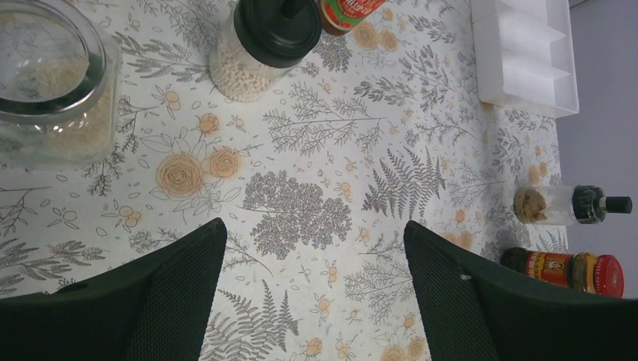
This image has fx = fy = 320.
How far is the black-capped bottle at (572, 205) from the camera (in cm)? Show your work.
Actual span ≈ 6.1 cm
Edge pixels: (572, 186), (572, 225)
Span in the image = 225 − 186 = 39 px
Depth = focal length × actual span ÷ span in the image = 320 × 6.1 ÷ 39 = 50.1 cm
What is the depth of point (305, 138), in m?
0.355
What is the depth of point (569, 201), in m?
0.495
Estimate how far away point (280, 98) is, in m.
0.343
